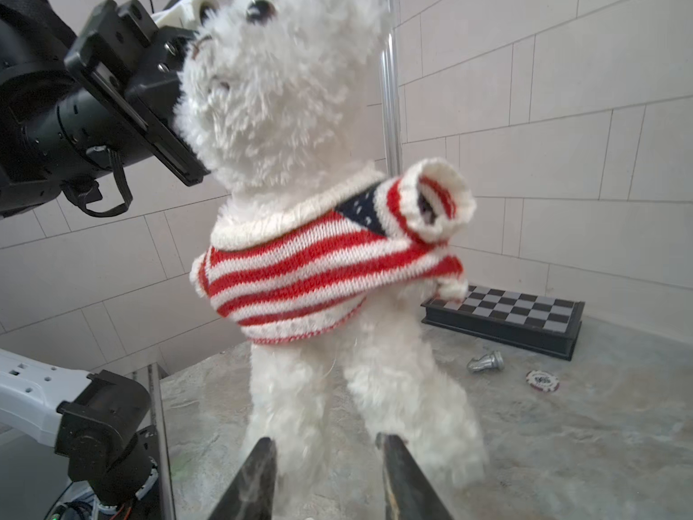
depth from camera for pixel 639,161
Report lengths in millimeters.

516

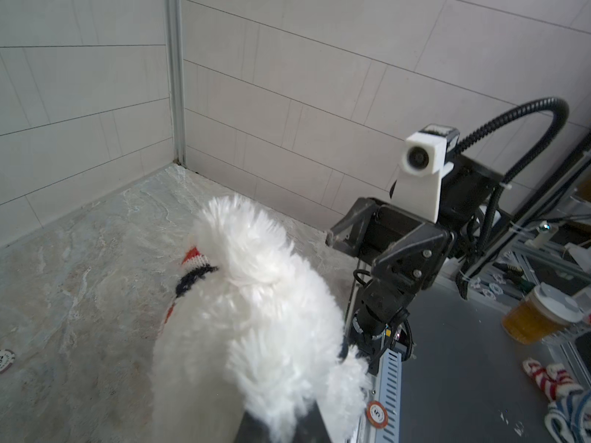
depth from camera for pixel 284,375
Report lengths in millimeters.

64

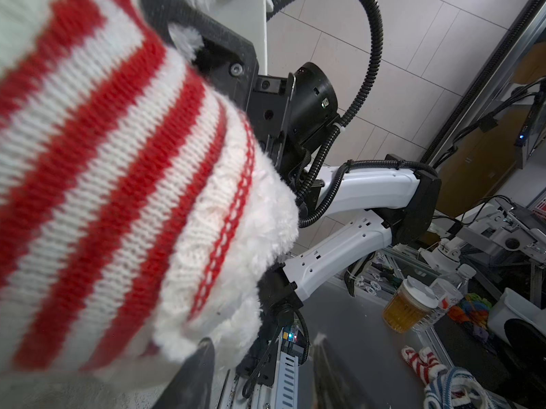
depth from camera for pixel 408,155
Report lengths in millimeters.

635

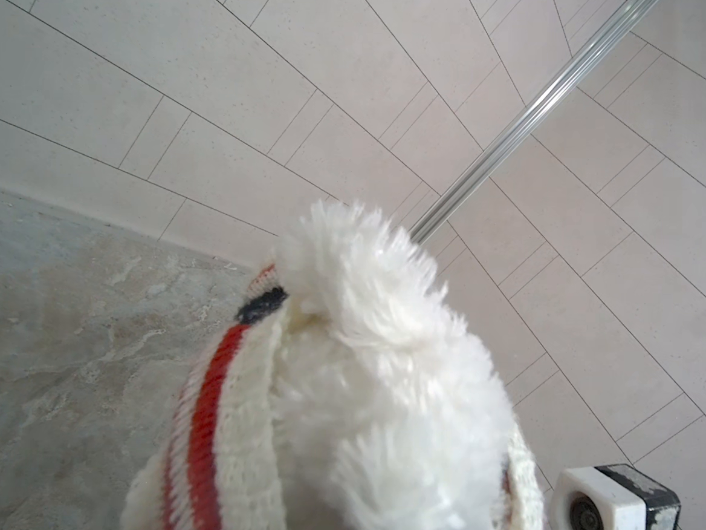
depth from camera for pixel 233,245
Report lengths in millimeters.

784

